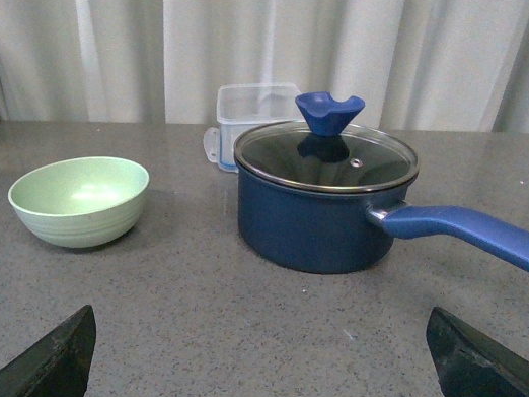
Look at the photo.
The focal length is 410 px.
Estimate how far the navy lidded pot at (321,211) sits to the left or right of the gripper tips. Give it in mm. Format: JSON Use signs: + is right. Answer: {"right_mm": 72}
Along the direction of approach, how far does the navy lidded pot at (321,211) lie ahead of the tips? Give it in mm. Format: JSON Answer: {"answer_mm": 210}
